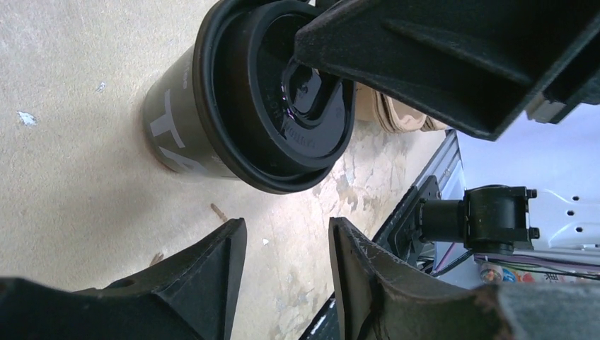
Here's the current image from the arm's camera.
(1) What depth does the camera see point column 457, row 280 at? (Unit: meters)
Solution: Close to 0.610 m.
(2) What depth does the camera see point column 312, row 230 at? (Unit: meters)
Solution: Close to 0.292 m.
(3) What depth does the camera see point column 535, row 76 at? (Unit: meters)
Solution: Close to 0.088 m.
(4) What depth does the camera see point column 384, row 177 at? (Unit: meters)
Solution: Close to 0.413 m.
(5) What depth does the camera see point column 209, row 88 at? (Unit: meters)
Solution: Close to 0.107 m.
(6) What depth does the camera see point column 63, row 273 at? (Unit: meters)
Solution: Close to 0.147 m.
